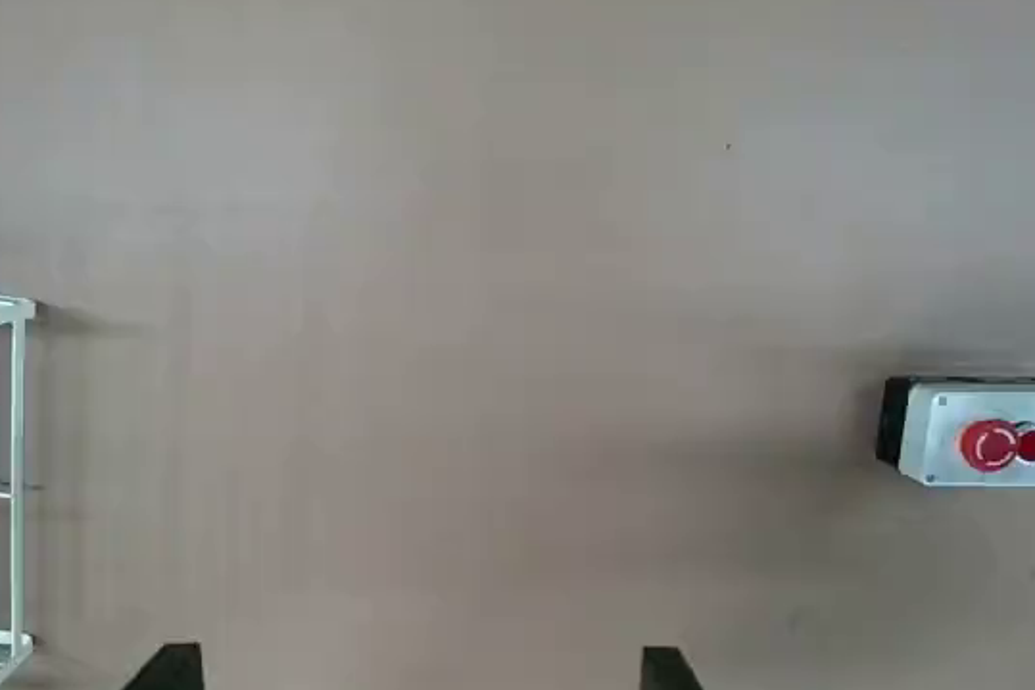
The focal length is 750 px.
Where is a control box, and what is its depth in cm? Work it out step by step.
Position in the image: (951, 429)
Opposite edges: (976, 379), (976, 485)
Size in pixels = 485 - 379 = 106 px
Actual size ≈ 7.8 cm
Distance = focal length · actual size / size in pixels = 750 · 7.8 / 106 = 55.2 cm
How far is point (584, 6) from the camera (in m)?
0.531
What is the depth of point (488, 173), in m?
0.559
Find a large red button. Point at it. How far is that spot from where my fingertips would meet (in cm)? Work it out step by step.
Where the fingertips would meet: pixel (426, 658), depth ≈ 15.6 cm
Large red button: pixel (989, 443), depth ≈ 52.4 cm
Forward = object depth - fingertip depth = 52.4 - 15.6 = 36.8 cm
Right of the fingertips ≈ 38.0 cm
Down from the fingertips ≈ -3.2 cm
Total distance = √(forward² + right² + down²) = √(36.8² + 38.0² + (-3.2)²) = 53.0 cm
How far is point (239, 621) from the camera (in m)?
0.647
